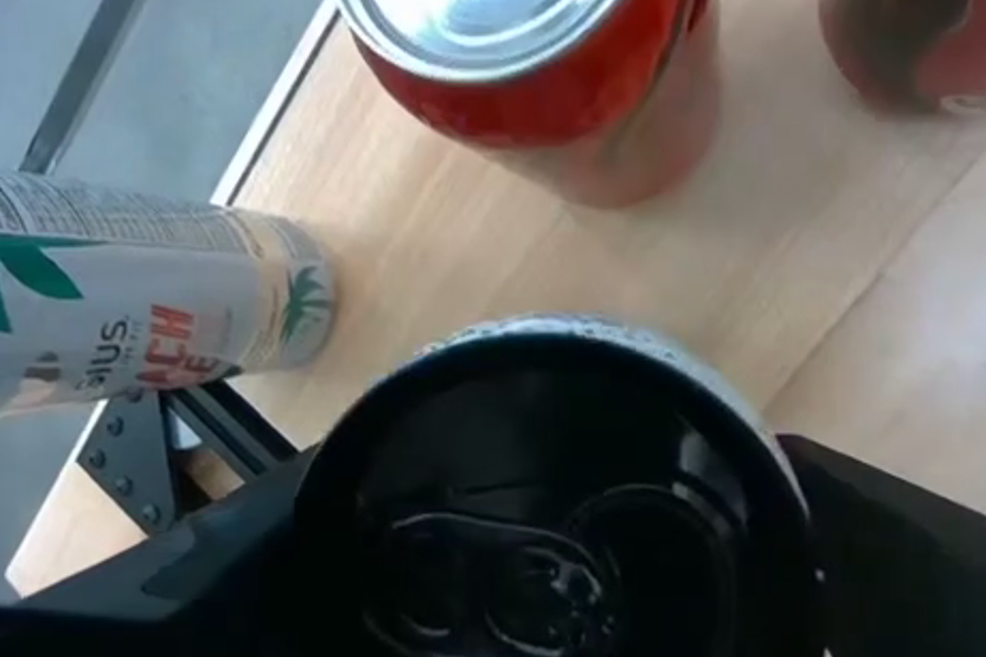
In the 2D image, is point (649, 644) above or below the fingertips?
below

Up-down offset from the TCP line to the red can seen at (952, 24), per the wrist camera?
6.7 cm up

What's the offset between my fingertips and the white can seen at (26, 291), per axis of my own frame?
10.5 cm to the left, then 1.8 cm up, then 3.4 cm forward

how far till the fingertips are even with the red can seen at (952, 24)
approx. 4.5 cm

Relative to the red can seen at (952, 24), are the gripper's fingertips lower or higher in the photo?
lower

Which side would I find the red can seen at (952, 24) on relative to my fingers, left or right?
right

